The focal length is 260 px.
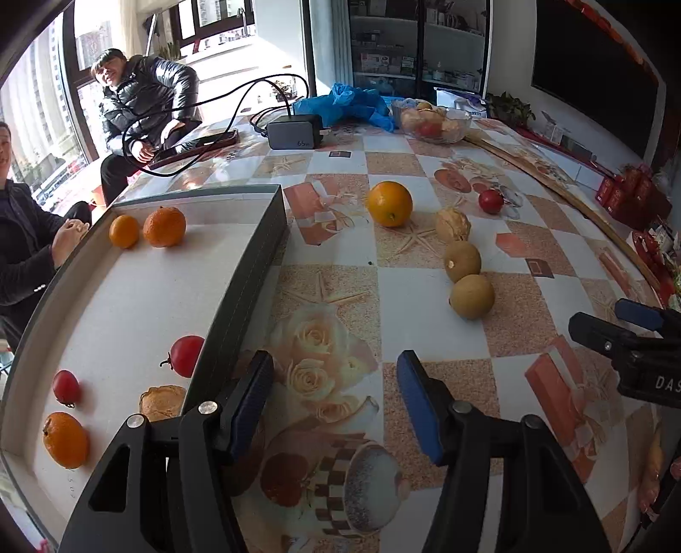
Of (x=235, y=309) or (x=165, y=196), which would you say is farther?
(x=165, y=196)

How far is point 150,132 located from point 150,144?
68 millimetres

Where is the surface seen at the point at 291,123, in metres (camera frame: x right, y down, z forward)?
(-0.053, -0.208, 0.276)

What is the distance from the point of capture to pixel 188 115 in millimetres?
836

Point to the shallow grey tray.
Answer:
(238, 293)

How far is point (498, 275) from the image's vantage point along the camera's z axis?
0.161m

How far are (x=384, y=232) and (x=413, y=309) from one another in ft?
0.231

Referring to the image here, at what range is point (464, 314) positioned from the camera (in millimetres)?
132

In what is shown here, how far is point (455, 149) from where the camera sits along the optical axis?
30.5cm

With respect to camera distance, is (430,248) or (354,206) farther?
(354,206)

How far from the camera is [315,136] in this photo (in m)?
0.290

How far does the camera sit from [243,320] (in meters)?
0.135

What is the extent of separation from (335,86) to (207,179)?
27.2 cm

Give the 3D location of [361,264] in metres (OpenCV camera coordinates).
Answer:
(0.018, -0.017, 0.170)

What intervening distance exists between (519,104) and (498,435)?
2.318m

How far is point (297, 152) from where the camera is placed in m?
0.295

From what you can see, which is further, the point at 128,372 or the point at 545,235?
the point at 545,235

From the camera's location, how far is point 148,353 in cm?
13.0
